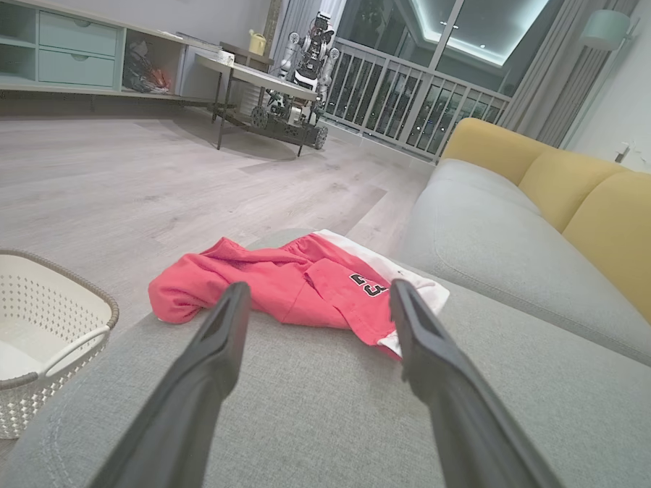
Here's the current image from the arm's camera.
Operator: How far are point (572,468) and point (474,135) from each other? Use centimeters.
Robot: ~295.2 centimeters.
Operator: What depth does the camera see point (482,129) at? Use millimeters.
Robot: ~2827 millimeters.
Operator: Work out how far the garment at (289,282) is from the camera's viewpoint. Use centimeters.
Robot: ~34.5 centimeters.
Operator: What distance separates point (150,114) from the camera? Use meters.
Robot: ~2.445 meters.
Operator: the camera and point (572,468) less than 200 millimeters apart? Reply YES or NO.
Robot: NO.
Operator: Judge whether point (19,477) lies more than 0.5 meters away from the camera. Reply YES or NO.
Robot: NO.
